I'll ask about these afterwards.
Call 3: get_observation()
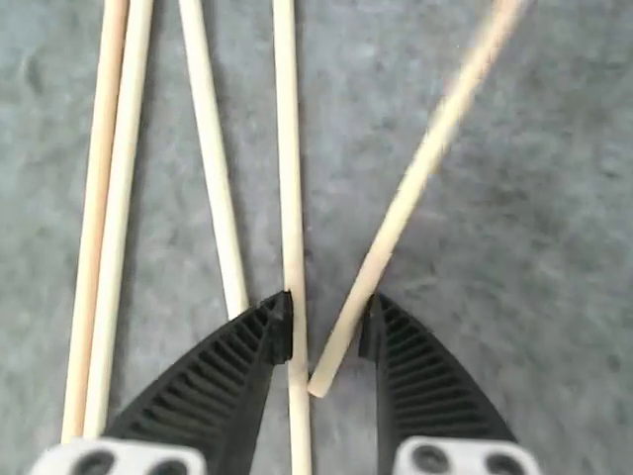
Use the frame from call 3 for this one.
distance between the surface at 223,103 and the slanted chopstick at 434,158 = 6.0 cm
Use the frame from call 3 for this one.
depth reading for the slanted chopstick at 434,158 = 12.0 cm
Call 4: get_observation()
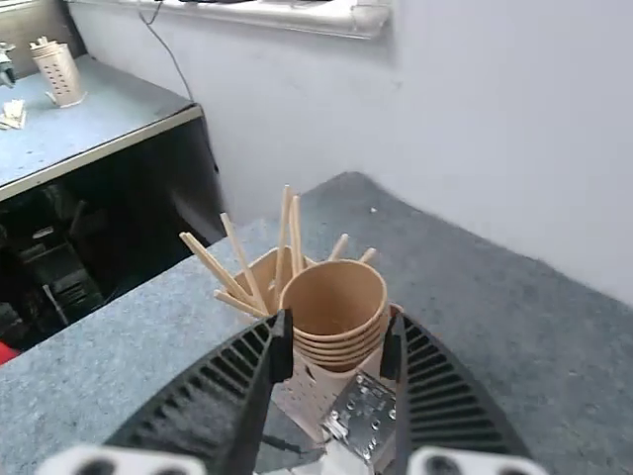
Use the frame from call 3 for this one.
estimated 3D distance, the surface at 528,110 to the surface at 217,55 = 8.5 cm
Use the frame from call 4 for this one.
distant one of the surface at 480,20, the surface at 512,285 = the surface at 512,285
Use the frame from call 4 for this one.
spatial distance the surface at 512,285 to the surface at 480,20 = 29.2 cm
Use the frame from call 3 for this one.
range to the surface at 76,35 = 12.8 cm
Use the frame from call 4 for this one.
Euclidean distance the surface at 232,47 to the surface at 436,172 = 47.9 cm
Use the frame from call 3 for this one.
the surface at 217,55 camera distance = 12.4 cm
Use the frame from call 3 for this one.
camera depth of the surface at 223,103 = 12.4 cm
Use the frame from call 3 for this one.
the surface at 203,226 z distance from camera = 12.5 cm
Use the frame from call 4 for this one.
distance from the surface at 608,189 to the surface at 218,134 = 86.8 cm
